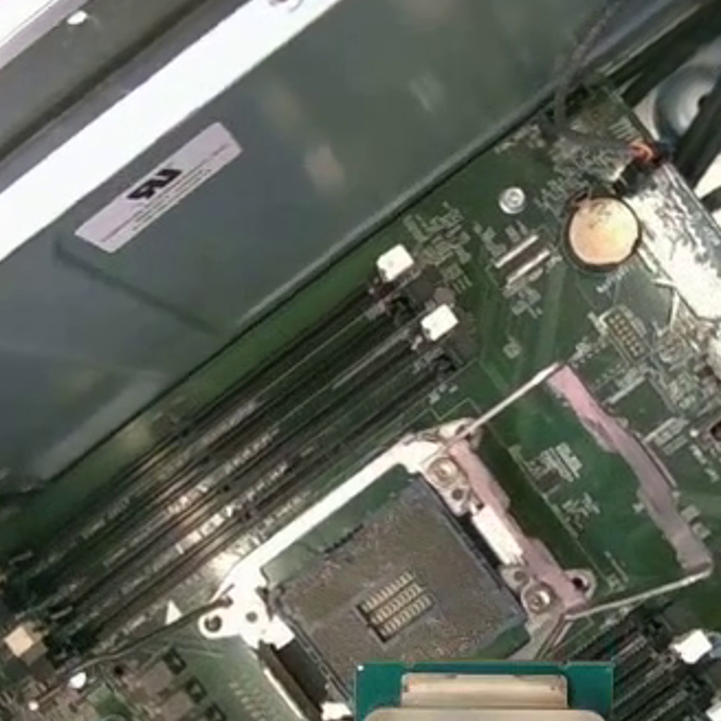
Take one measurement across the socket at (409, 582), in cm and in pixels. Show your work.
Real size ~ 5.7 cm
Opposite edges: (314, 646), (475, 539)
Apparent size = sqrt((475 - 314)**2 + (646 - 539)**2) = 193 px
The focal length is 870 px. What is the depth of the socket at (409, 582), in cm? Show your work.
Depth = focal length * real size / apparent size = 870 * 5.7 / 193 = 25.7 cm
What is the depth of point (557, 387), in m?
0.258
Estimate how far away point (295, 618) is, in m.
0.259
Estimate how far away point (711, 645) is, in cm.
24.2
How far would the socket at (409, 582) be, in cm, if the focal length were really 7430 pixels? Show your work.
Depth = focal length * real size / apparent size = 7430 * 5.7 / 193 = 219.4 cm
